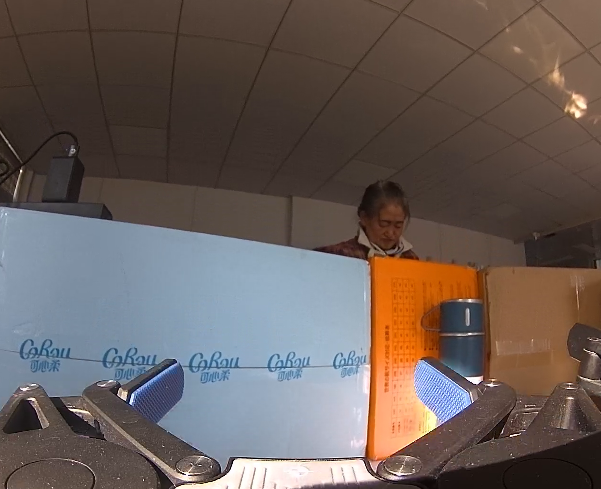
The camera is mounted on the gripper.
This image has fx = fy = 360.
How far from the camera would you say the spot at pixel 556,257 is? About 4.67 m.
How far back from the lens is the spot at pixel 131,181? About 3.81 m.
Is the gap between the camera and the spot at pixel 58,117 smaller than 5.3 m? Yes.
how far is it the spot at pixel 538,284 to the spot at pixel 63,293 About 0.64 m.
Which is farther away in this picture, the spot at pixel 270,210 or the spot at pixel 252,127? The spot at pixel 270,210.
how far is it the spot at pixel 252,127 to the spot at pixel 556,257 About 5.00 m.
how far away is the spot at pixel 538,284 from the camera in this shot About 0.48 m.
